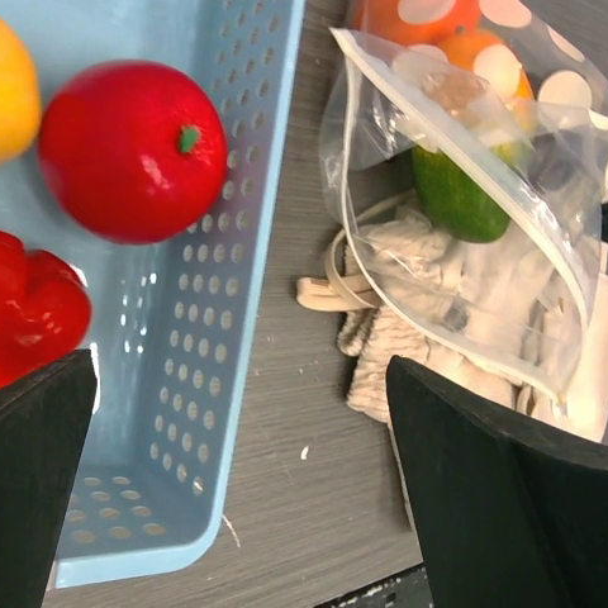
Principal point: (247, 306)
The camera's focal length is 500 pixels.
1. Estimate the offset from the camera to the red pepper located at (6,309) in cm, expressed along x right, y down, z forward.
-8.8, 0.1, 18.2
